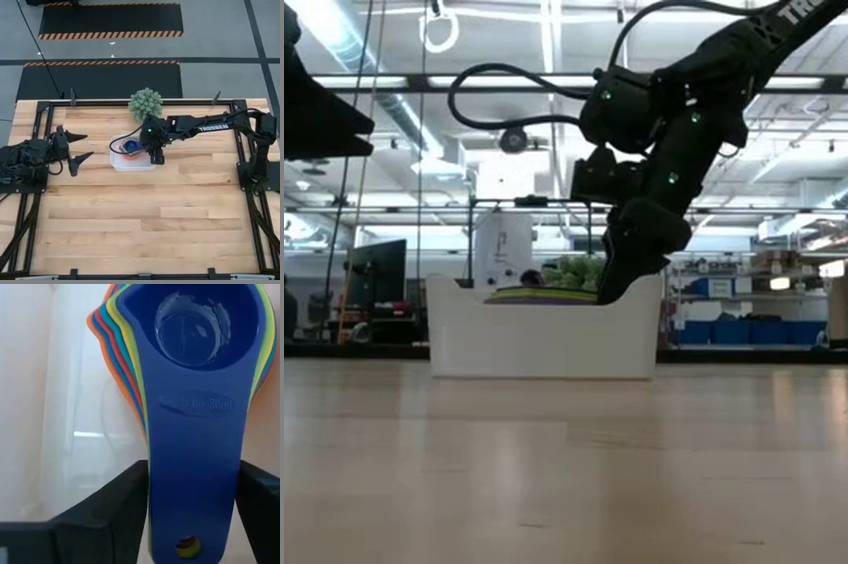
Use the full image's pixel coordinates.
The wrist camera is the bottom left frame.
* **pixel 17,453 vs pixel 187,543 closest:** pixel 187,543
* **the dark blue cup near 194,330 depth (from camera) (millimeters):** 112
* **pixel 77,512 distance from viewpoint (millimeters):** 63
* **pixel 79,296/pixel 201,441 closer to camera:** pixel 201,441
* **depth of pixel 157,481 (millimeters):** 95
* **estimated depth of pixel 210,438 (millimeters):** 92
